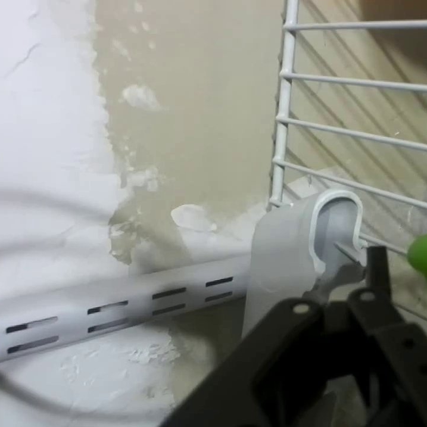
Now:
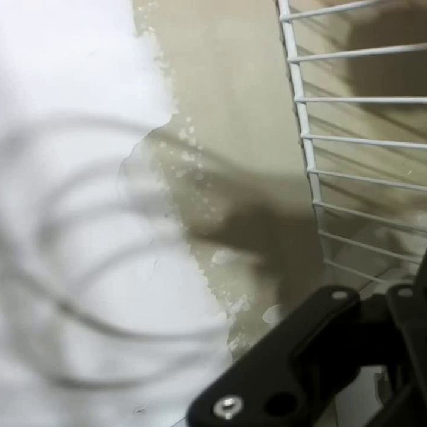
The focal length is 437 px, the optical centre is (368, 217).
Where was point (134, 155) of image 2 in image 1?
out of view
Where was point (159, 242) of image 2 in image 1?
[55, 22]
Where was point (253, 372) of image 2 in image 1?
on the gripper
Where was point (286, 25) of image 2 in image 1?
out of view
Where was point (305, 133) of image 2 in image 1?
out of view
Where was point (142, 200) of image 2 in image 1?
out of view
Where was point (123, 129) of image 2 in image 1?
out of view
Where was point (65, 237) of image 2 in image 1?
out of view
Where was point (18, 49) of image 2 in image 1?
out of view
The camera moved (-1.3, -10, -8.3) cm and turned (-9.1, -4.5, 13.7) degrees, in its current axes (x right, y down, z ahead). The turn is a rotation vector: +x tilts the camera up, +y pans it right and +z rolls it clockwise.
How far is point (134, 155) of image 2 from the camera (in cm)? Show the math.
In image 1: out of view, so can't triangulate
Depth ≈ 25.9 cm
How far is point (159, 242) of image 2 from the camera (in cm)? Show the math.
In image 1: (55, 22)
Lens distortion: small
Corrected for the turn = (55, 22) rotated by (9.1, 4.5, -13.7) degrees = (39, 27)
Parallax in y = 27 - 242 = -215 px
Pixels from centre = 27 - 217 = -190 px
Depth = (focal length · move down - pixels from centre · move ahead) / parallax = (437 · (-10) - (-190) · (-8.3)) / (-215) = (-4370 - 1577) / (-215) = -5947 / (-215) = 27.7 cm
